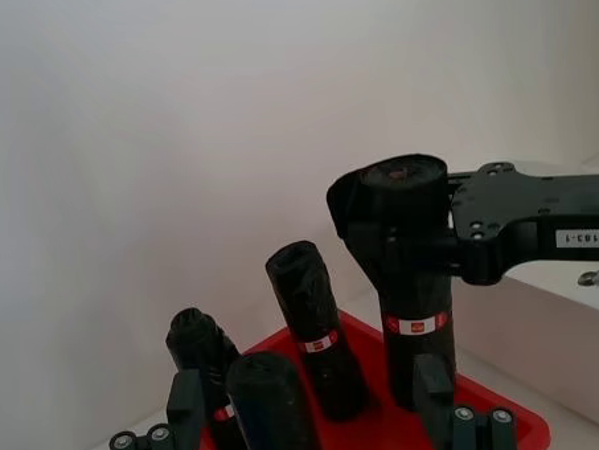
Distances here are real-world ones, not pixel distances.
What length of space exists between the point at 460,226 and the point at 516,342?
0.218m

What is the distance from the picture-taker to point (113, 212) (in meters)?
0.479

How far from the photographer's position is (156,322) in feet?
1.715

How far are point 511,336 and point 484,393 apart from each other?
82 mm

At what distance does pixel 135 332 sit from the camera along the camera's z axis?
0.513 m

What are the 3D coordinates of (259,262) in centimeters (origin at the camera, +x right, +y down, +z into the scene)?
(-4.3, 4.1, 56.9)

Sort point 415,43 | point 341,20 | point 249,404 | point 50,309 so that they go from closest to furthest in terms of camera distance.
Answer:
point 249,404, point 50,309, point 341,20, point 415,43

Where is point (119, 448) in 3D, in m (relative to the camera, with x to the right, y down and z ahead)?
(-0.051, 0.064, 0.149)

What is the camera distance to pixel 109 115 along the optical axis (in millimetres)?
460

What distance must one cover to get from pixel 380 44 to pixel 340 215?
1.197 feet

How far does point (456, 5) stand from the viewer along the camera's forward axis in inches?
24.76

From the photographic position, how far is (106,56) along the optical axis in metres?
0.448

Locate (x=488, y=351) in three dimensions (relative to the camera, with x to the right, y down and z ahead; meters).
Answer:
(0.164, 0.110, 0.460)

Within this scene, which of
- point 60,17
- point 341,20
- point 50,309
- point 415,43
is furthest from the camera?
point 415,43

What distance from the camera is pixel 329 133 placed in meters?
0.579

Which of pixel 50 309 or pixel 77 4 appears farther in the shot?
pixel 50 309

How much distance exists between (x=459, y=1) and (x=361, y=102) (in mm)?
186

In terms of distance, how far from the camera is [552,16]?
2.332 ft

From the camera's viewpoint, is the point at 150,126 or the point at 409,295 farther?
the point at 150,126

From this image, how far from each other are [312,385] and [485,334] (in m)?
0.154

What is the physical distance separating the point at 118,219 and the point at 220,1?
22.8 cm

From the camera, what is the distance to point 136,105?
1.544ft

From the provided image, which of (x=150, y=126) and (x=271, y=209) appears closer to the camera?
(x=150, y=126)
